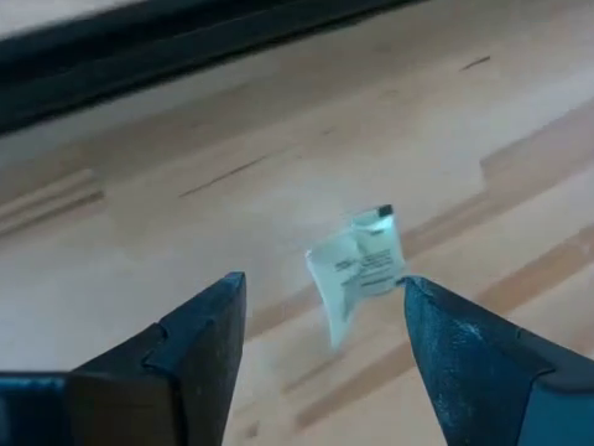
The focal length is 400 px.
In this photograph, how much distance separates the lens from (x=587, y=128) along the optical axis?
0.20 metres

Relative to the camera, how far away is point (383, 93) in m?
0.17

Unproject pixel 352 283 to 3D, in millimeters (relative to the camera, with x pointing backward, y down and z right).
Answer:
(-155, 23, 21)

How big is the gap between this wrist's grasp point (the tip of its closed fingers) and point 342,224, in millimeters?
55

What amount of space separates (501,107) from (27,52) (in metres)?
0.19

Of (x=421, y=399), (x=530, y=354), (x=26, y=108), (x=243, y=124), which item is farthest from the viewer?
(x=421, y=399)

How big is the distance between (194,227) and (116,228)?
0.03 meters

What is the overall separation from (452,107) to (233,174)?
0.329ft

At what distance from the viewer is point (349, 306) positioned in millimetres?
157

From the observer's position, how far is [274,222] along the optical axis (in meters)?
0.15

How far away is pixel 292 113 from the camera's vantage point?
0.506ft

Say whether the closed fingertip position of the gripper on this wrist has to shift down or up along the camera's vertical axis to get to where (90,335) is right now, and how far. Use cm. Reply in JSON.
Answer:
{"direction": "down", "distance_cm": 1.8}

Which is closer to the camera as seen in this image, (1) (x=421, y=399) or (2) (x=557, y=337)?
(1) (x=421, y=399)

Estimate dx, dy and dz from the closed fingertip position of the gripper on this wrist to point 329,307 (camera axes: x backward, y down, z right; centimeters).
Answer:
(-4.1, 1.2, 0.3)

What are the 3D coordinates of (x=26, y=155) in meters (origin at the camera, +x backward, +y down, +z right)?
(-0.129, -0.022, -0.088)

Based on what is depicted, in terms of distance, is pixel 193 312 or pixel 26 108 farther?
pixel 26 108

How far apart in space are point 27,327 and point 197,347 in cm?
9.7

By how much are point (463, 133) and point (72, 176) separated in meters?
0.16

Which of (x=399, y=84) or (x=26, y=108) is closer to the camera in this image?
(x=26, y=108)

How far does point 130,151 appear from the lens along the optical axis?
138 mm

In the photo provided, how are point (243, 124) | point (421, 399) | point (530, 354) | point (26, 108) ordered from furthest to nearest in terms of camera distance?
point (421, 399), point (243, 124), point (26, 108), point (530, 354)

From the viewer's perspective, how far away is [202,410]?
0.07m

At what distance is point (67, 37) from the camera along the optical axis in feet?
0.41

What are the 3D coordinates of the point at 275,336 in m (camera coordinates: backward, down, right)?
(-0.154, 0.044, -0.008)

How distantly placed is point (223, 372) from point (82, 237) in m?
0.08

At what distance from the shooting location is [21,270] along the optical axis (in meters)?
0.13

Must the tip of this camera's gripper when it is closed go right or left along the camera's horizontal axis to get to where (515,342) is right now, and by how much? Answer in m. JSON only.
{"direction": "right", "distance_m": 0.029}
